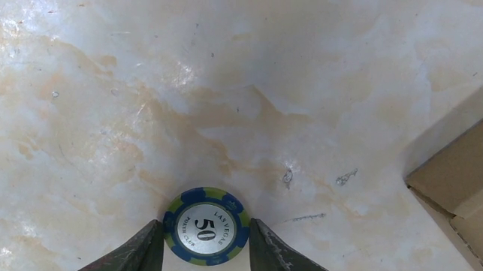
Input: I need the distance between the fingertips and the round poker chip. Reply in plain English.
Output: About 0.005 m straight-line.
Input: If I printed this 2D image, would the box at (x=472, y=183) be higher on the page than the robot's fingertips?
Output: Yes.
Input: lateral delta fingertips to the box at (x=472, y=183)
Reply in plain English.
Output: Best guess: 0.095 m to the right.
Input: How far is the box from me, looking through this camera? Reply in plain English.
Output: About 0.114 m from the camera.
